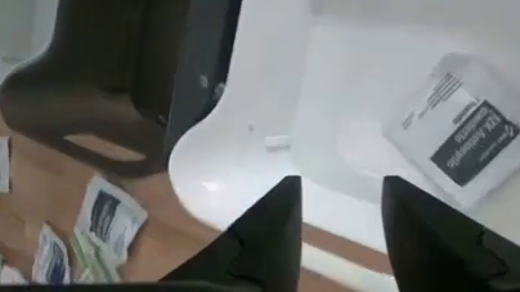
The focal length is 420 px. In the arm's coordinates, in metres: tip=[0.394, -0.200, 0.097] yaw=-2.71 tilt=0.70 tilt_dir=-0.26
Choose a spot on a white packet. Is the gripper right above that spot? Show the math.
White packet: pixel (112, 216)
Where the gripper would land: (447, 174)
Gap right in the picture ≈ -0.229 m
Gap up in the picture ≈ -0.036 m
Picture right, in the arm's axes = (cos(yaw), sin(yaw)) = (cos(-2.71), sin(-2.71)) = (-0.908, -0.418)
Picture up, in the arm's axes = (-sin(yaw), cos(yaw)) = (0.418, -0.908)
Move = gap right · picture right + gap up · picture up = -0.229 · (-0.908, -0.418) + (-0.036) · (0.418, -0.908) = (0.193, 0.128) m
Target = tip + move = (0.394, -0.200) + (0.193, 0.128) = (0.587, -0.072) m
Length of the move = √(0.193² + 0.128²) = 0.232 m
Lined up (within 0.02 m)? 0.232 ≥ 0.02, so no
